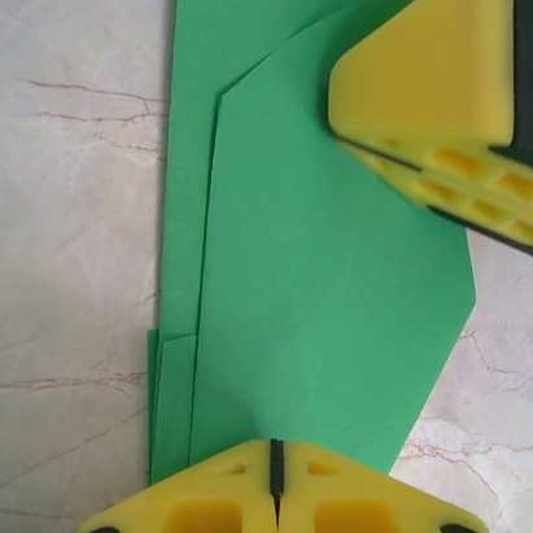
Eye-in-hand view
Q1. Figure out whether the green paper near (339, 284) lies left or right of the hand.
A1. right

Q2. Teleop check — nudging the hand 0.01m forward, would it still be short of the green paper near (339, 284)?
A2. yes

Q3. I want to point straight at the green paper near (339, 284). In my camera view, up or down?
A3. up

